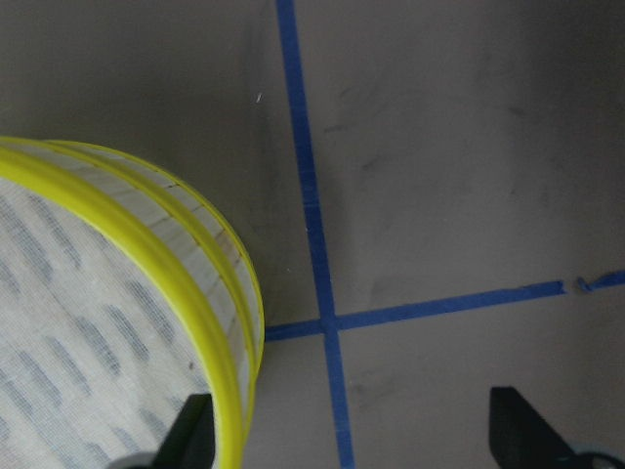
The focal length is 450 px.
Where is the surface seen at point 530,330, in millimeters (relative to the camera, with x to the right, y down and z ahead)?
(140, 65, 296)

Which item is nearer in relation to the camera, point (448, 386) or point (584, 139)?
point (584, 139)

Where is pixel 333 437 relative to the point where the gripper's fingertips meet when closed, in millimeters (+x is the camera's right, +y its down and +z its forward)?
(-1, 77, 140)

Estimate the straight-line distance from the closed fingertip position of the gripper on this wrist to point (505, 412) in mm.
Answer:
52

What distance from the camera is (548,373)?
302 mm

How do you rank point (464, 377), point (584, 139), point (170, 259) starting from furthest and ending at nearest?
point (464, 377) → point (584, 139) → point (170, 259)

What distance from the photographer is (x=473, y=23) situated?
262 mm

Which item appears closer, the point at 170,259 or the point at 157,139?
the point at 170,259

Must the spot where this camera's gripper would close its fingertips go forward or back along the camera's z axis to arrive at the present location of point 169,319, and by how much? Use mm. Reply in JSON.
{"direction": "forward", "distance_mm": 31}

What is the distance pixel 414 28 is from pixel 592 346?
236 millimetres

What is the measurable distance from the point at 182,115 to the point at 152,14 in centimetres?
5.7

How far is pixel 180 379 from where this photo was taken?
0.20m

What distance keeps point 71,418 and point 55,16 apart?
0.21m

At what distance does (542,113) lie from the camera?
0.27m

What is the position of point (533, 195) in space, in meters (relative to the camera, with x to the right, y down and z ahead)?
(0.134, -0.022, 0.281)

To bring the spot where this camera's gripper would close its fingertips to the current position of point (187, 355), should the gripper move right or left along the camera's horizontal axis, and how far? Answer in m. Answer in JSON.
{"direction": "left", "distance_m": 0.067}

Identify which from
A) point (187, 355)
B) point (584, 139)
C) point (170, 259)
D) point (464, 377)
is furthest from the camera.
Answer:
point (464, 377)

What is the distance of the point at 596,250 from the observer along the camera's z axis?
29.0 centimetres

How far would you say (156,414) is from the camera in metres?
0.20

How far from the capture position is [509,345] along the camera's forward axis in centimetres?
29.7

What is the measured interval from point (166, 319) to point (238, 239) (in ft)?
0.28

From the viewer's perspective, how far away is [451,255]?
0.28 m

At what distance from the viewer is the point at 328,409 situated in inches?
11.65

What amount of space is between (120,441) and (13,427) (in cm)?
4.8

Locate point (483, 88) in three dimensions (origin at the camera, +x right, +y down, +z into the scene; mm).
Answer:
(98, -85, 268)

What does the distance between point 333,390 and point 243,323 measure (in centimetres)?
11.7
